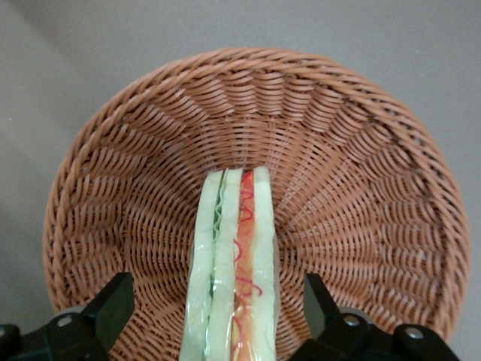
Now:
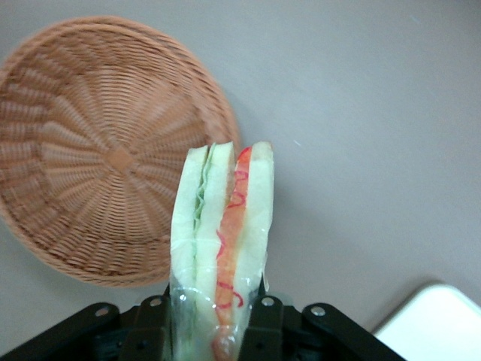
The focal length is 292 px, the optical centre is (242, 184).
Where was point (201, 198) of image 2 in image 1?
moved
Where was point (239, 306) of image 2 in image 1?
moved
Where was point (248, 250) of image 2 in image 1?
moved
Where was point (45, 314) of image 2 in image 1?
out of view
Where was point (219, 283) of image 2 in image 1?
moved
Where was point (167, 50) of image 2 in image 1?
[396, 127]
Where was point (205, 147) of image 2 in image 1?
moved
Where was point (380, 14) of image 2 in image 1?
out of view
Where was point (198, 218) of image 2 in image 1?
moved
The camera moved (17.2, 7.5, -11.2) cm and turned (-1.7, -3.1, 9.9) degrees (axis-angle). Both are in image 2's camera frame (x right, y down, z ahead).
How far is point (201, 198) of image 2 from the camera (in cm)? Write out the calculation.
Match in image 1: it moved, so can't triangulate
Depth ≈ 14.4 cm
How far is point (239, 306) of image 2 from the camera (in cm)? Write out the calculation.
Match in image 1: it moved, so can't triangulate
Depth ≈ 11.6 cm
